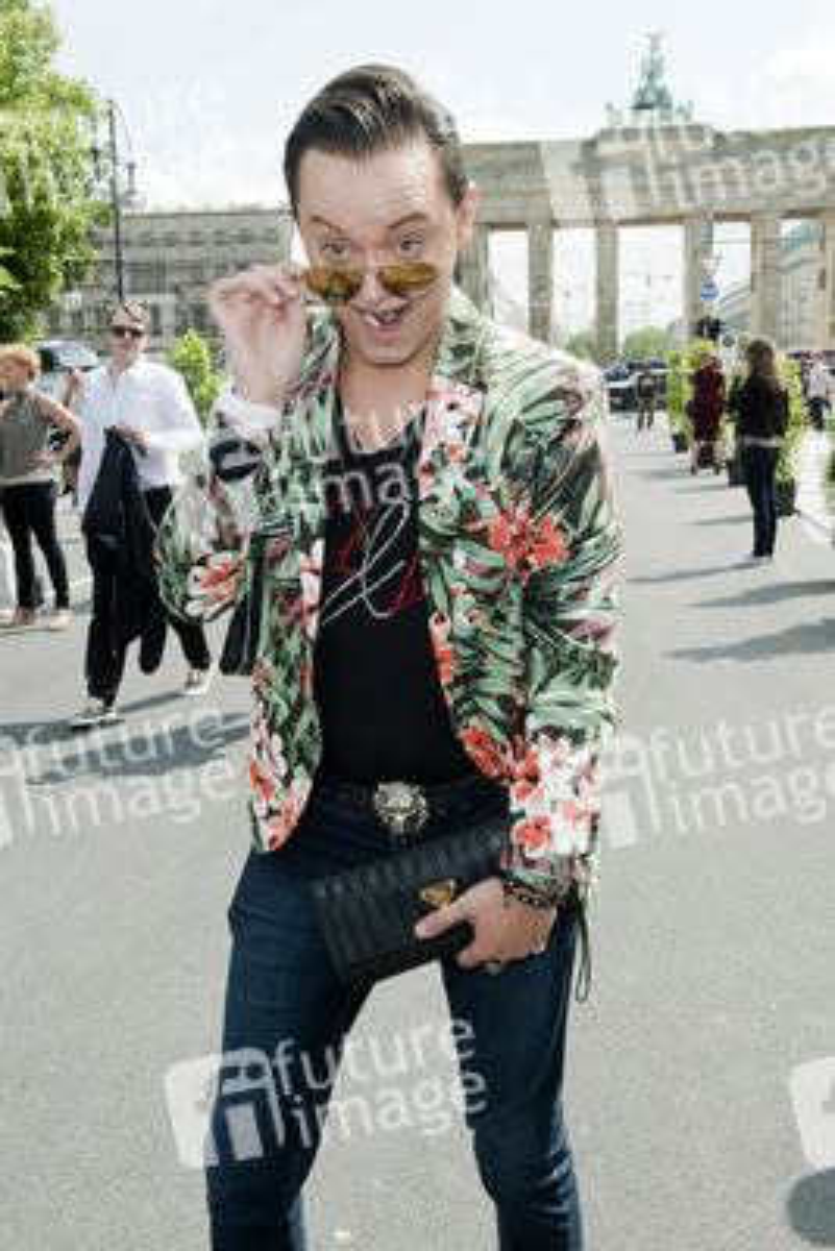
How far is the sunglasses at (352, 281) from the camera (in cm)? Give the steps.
Edges: (306, 285), (438, 279)
Physical size ≈ 12.5 cm
Size in the image = √((438 − 306)² + (285 − 279)²) = 132 px
Focal length ≈ 1320 px
Depth = focal length × physical size ÷ size in the image = 1320 × 12.5 ÷ 132 = 125.0 cm
